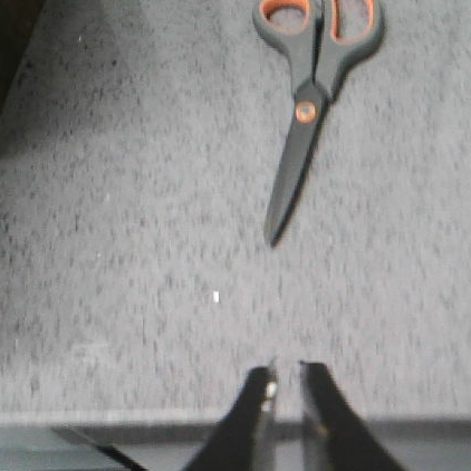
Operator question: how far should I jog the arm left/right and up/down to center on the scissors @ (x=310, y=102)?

Move the gripper 1.5 cm to the right and 4.5 cm up.

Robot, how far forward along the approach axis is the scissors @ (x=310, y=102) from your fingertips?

Looks like 20.7 cm.

